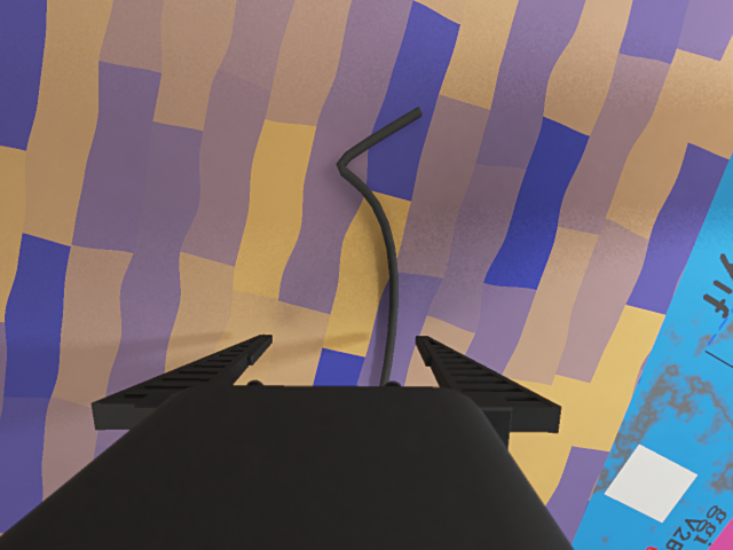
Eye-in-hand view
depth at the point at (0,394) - 139mm.
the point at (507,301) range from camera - 144mm.
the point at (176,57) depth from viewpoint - 122mm.
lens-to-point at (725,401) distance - 158mm.
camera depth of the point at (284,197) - 132mm.
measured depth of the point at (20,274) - 132mm.
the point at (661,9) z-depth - 128mm.
